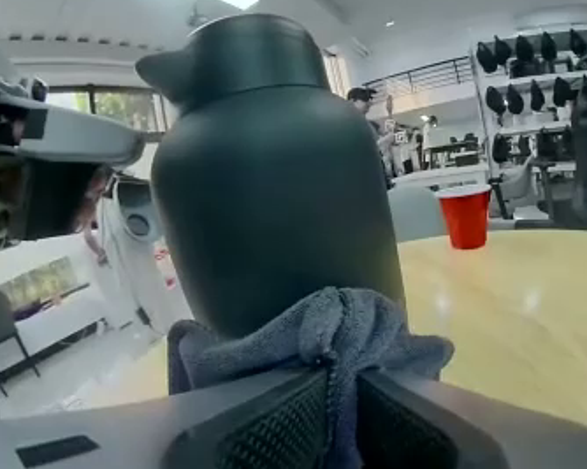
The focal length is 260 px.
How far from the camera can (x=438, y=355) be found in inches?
3.86

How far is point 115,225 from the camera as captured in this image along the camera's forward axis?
1.585 metres

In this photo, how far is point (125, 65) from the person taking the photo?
275.0cm

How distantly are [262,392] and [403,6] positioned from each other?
4138 mm

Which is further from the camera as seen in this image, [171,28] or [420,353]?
[171,28]

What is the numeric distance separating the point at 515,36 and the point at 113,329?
15.489 ft

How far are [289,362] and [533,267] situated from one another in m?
0.268

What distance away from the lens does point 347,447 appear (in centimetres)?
9.3

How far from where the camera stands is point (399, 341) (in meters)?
0.098

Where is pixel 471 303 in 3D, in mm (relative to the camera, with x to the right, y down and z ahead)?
(158, 63, 202)

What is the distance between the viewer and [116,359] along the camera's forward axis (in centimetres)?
207.0

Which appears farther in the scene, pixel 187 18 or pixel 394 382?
pixel 187 18

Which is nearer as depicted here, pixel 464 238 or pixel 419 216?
pixel 464 238

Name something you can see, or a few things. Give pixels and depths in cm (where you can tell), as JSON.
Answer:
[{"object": "dark kettle", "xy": [260, 173]}, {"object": "red cup", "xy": [466, 213], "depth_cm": 27.9}]

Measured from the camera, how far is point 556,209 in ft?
3.688

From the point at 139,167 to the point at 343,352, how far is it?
3812 mm

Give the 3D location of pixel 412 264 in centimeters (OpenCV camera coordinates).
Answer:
(15.5, 4.0, 32.6)

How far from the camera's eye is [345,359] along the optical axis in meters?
0.094
